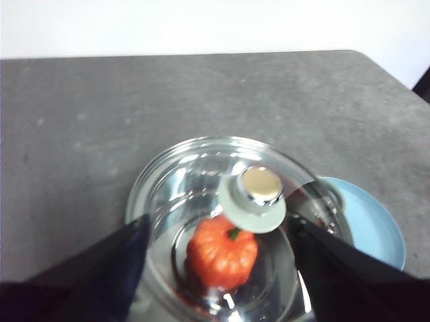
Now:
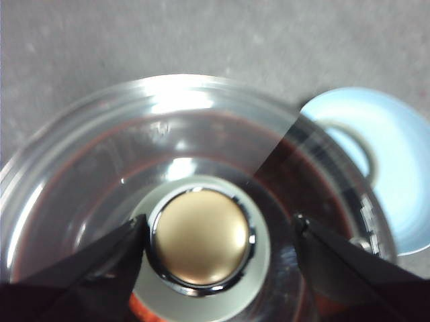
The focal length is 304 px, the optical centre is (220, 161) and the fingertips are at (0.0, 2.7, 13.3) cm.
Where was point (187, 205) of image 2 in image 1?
[256, 172]
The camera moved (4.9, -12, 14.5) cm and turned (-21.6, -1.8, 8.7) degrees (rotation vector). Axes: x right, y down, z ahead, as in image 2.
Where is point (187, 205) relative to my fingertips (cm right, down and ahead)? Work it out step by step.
Same point in image 1: (256, 172)
Lens distortion: small
Corrected for the turn = (256, 172) rotated by (21.6, 1.8, -8.7) degrees = (261, 46)
Shift in y = 46 − 205 = -159 px
Pixels from centre = 46 − 161 = -115 px
Depth = (focal length × move down − pixels from centre × move ahead) / shift = (304 × (-12) − (-115) × 14.5) / (-159) = (-3648 − (-1667.5)) / (-159) = -1980.5 / (-159) = 12.5 cm
Right of the camera = (x − centre x) × depth / focal length = (187 − 220) × 12.5 / 304 = -1.4 cm
Down from the camera = (y − centre y) × depth / focal length = (205 − 161) × 12.5 / 304 = 1.8 cm
Offset = (right, down, depth) − fingertips = (-1.4, 1.8, 12.5) − (0.0, 2.7, 13.3) = (-1.4, -0.9, -0.8) cm
Would closing now pinch that exact spot? maybe
